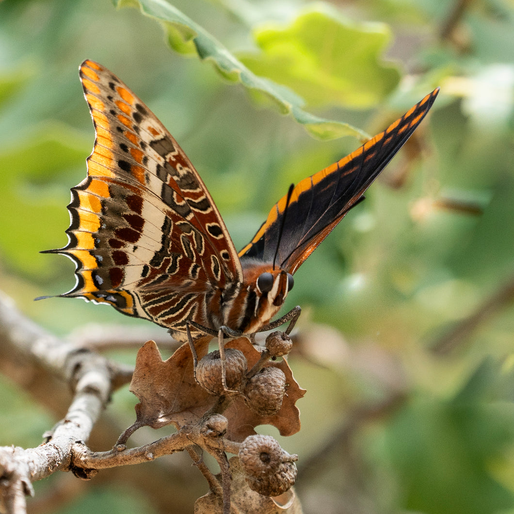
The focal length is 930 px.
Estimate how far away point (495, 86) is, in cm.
25.0
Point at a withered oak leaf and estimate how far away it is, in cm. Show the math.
Position in the image: (193, 400)
Opposite edges: (131, 381), (297, 408)
Span in pixels = sqrt((297 - 131)^2 + (408 - 381)^2) = 168 px
True span: about 3.1 cm
Distance from the camera = focal length * true span / span in pixels = 930 * 3.1 / 168 = 17.2 cm
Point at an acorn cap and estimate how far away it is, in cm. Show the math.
Position in the image: (267, 465)
Opposite edges: (246, 438), (286, 490)
Span in pixels = sqrt((286 - 246)^2 + (490 - 438)^2) = 66 px
True span: about 1.1 cm
Distance from the camera = focal length * true span / span in pixels = 930 * 1.1 / 66 = 15.5 cm
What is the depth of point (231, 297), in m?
0.199
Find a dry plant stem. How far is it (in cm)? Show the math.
Position in the image: (152, 449)
Opposite edges: (72, 463), (238, 443)
Span in pixels = sqrt((238 - 72)^2 + (463 - 443)^2) = 167 px
True span: about 2.8 cm
Distance from the camera = focal length * true span / span in pixels = 930 * 2.8 / 167 = 15.6 cm
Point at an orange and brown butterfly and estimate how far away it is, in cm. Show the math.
Position in the image: (184, 226)
Opposite edges: (73, 220), (360, 199)
Span in pixels = sqrt((360 - 73)^2 + (220 - 199)^2) = 288 px
True span: about 6.1 cm
Distance from the camera = focal length * true span / span in pixels = 930 * 6.1 / 288 = 19.7 cm
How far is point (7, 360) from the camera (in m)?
0.257
